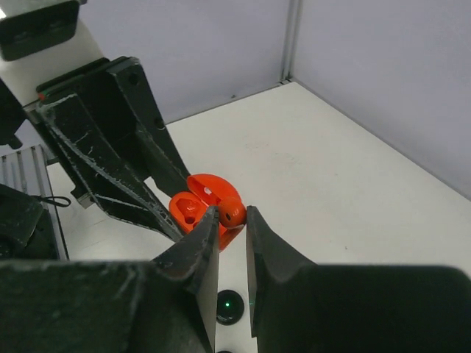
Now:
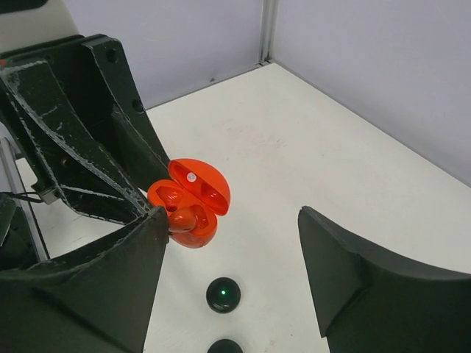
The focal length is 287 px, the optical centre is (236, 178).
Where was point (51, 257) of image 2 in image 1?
[71, 259]
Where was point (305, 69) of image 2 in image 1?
[325, 89]
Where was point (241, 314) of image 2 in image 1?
[242, 327]
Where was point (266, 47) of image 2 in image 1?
[287, 66]
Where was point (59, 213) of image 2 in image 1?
[81, 218]
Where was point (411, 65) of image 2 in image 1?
[430, 89]
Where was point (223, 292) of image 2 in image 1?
[227, 304]
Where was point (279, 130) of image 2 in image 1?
[294, 148]
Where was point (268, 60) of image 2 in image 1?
[289, 79]
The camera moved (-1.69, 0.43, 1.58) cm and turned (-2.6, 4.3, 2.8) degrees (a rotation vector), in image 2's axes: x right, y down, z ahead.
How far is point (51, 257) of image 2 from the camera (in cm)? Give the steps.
Same point in image 1: (71, 259)
Lens distortion: small
With the camera's turn undone = (71, 259) rotated by (2.6, -4.3, -2.8) degrees = (47, 257)
Parallax in x = 47 - 51 = -4 px, too small to triangulate
Estimated depth ≈ 44.1 cm
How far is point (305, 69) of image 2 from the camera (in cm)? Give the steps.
Same point in image 1: (325, 89)
Lens distortion: small
With the camera's turn undone = (325, 89) rotated by (2.6, -4.3, -2.8) degrees = (298, 73)
Parallax in x = 298 - 305 = -7 px, too small to triangulate
Estimated depth ≈ 80.6 cm
